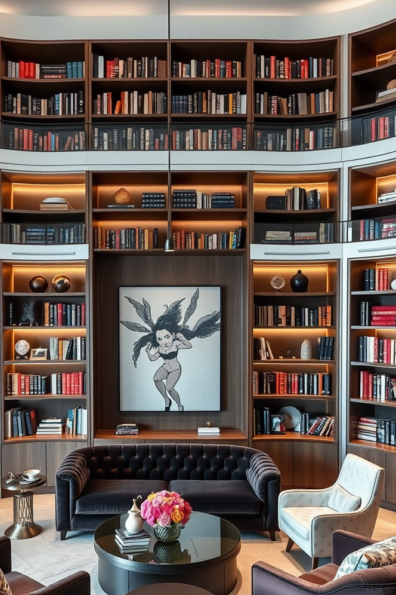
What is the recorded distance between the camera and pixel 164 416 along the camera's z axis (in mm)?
6685

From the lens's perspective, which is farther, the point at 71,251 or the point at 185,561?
the point at 71,251

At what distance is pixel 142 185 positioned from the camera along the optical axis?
22.7 ft

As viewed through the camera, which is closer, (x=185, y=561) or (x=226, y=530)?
(x=185, y=561)

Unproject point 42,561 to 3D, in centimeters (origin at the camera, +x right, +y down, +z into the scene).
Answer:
(-132, 222, 434)

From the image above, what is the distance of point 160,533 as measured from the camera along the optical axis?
12.5 feet

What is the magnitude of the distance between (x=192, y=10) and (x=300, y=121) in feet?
5.89

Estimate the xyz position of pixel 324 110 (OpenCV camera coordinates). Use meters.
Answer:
(1.49, -2.18, 6.80)

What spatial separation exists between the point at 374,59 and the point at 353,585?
622cm

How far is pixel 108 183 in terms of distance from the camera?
687cm

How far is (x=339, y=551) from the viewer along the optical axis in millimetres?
3632

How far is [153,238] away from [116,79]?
1854 millimetres

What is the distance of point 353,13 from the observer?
262 inches

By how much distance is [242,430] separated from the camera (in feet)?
21.5

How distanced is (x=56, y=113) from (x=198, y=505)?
4.79 m

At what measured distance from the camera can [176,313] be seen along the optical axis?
677 centimetres

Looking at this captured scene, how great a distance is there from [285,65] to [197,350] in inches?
139

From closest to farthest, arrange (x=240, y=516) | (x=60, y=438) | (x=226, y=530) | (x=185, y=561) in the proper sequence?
(x=185, y=561) < (x=226, y=530) < (x=240, y=516) < (x=60, y=438)

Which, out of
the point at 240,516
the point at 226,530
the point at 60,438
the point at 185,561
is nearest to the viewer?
the point at 185,561

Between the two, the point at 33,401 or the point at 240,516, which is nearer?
the point at 240,516

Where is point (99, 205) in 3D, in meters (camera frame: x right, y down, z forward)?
(-1.24, -1.14, 6.92)

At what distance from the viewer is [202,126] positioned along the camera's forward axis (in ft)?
21.7

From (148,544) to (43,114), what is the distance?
513 centimetres
